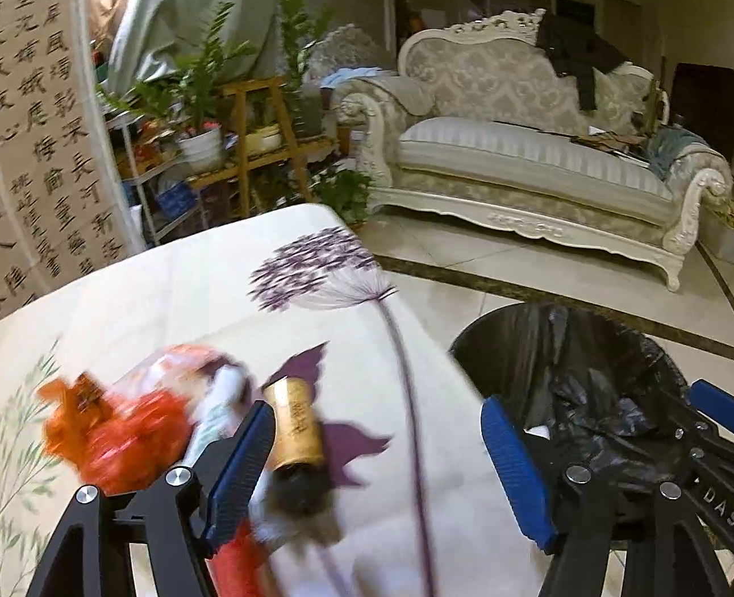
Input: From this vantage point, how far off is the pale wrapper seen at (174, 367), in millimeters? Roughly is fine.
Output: 191
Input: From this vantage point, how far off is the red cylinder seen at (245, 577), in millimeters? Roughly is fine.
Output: 100
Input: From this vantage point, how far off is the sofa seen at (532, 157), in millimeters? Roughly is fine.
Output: 1211
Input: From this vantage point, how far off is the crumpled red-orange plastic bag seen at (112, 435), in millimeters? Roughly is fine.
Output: 122
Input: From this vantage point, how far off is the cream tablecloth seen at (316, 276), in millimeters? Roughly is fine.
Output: 284
